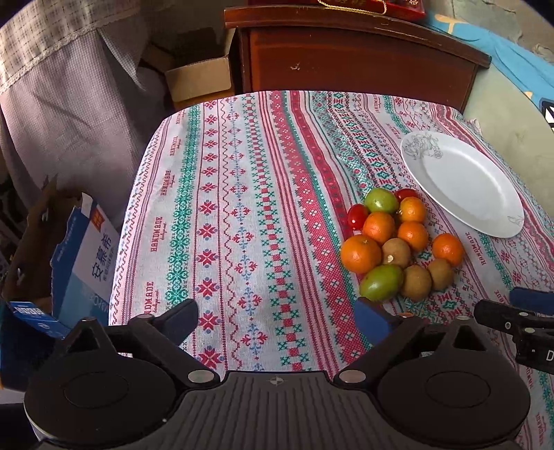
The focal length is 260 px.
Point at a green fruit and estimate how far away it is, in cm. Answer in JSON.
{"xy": [381, 281], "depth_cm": 17.3}
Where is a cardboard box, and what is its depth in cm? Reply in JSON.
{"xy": [58, 280], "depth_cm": 26.3}
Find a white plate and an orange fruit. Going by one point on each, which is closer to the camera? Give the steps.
White plate: at (460, 178), depth: about 27.8 cm
Orange fruit: at (360, 252), depth: about 18.8 cm
Comparison: 18.8 < 27.8
Closer: orange fruit
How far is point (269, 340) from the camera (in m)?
0.169
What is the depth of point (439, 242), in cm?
19.5
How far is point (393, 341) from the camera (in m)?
0.076
